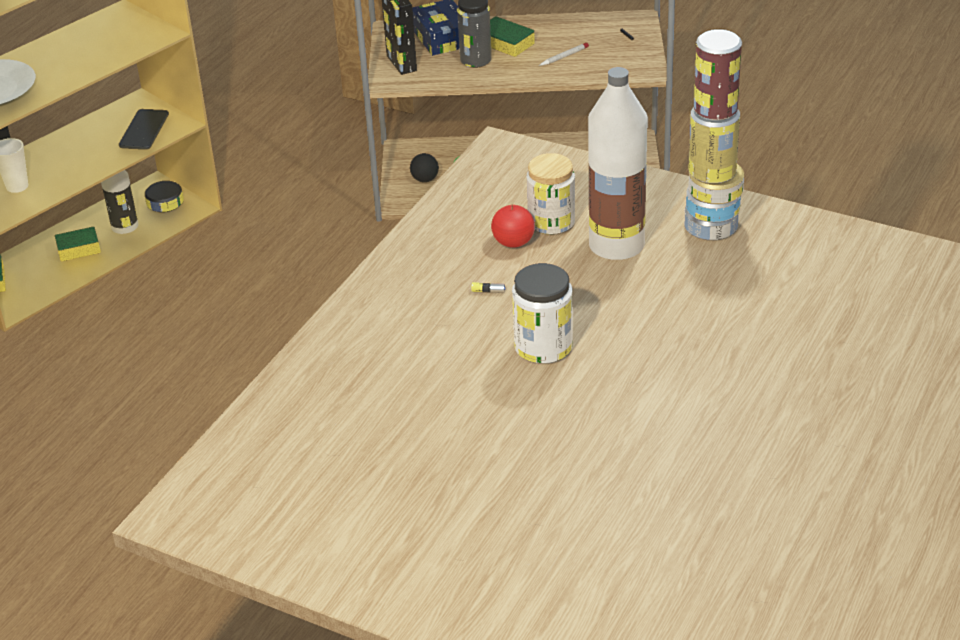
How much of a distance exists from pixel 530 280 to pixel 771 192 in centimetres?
155.8

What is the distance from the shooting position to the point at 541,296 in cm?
242.6

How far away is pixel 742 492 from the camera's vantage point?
7.499ft

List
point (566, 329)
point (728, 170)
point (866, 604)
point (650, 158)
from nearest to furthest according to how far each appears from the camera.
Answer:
point (866, 604) → point (566, 329) → point (728, 170) → point (650, 158)

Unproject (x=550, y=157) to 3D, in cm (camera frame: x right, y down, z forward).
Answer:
(11.1, -25.6, 272.0)

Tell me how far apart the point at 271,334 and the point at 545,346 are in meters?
1.206

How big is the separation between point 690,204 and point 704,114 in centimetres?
16.8

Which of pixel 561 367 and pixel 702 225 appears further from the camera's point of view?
pixel 702 225

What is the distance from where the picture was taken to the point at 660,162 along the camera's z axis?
3991 millimetres

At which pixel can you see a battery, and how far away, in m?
[488,287], 2.632 m

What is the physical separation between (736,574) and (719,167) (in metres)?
0.721

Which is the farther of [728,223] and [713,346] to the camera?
[728,223]

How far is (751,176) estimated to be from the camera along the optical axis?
393.1 centimetres

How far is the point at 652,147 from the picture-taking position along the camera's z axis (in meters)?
4.019

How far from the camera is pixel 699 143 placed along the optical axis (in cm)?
261.8

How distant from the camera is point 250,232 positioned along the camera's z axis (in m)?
3.847

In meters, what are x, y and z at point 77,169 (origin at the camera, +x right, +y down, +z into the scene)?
(-0.853, -0.319, 3.656)

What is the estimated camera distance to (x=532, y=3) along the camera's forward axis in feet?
15.091

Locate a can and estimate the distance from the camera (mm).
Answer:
(717,75), 2538 mm
